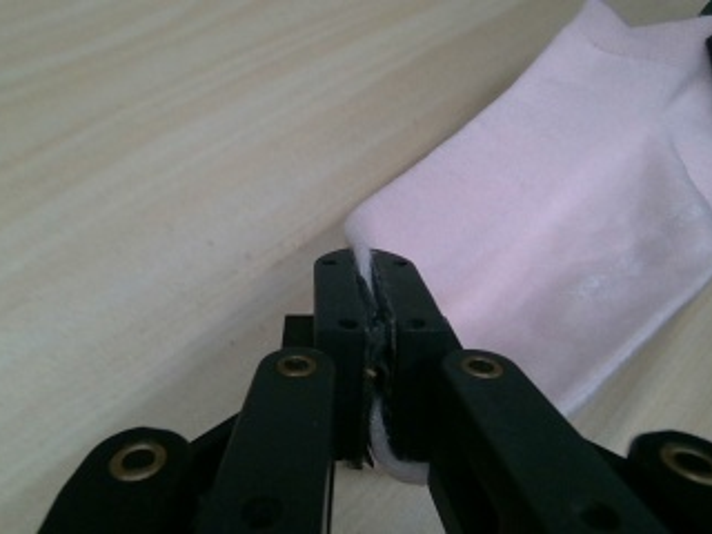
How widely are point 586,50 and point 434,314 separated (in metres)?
0.133

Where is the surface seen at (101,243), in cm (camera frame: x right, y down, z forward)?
(-7.9, -0.7, 14.3)

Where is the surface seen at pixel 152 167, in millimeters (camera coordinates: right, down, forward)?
(-69, -34, 159)

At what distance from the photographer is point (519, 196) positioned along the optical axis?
0.434 ft

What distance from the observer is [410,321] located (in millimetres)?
82

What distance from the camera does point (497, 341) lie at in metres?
0.112

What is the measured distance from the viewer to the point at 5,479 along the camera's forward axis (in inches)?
4.36

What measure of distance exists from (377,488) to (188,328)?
0.227 ft

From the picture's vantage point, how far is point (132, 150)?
161mm

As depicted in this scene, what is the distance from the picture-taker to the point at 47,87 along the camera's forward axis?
0.165 meters

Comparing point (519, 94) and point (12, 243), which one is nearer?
point (12, 243)

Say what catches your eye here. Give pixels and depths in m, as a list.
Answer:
- sock [581,223]: 0.131 m

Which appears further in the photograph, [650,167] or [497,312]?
[650,167]

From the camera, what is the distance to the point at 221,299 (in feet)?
0.474

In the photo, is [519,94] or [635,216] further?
[519,94]

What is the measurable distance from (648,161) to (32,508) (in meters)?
0.185

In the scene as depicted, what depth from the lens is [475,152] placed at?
0.140m

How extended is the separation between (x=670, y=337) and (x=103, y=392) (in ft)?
0.607
